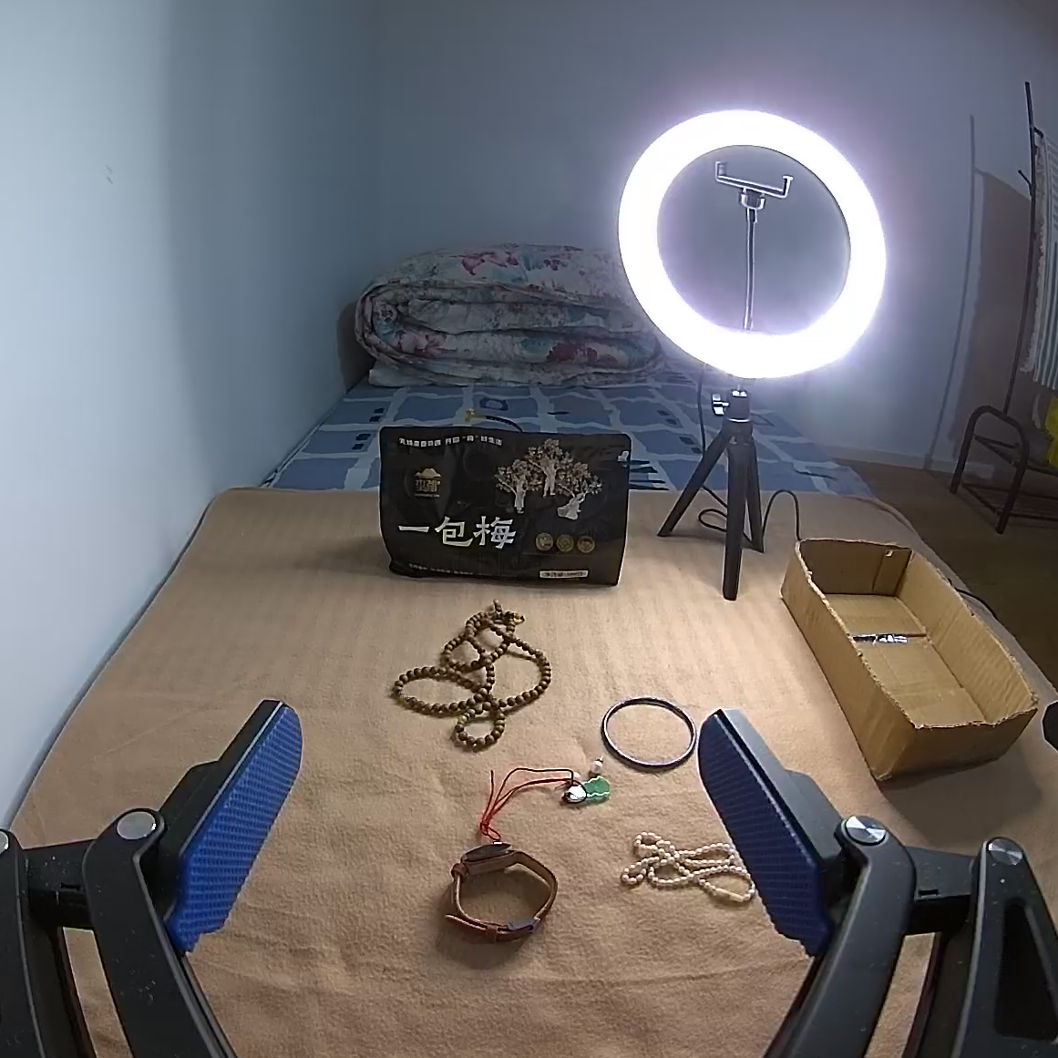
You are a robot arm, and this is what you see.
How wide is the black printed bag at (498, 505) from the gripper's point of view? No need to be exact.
0.14m
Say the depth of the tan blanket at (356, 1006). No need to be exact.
0.22m
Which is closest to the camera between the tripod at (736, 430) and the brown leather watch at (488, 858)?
The brown leather watch
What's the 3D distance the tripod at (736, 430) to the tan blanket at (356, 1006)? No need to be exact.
0.56m
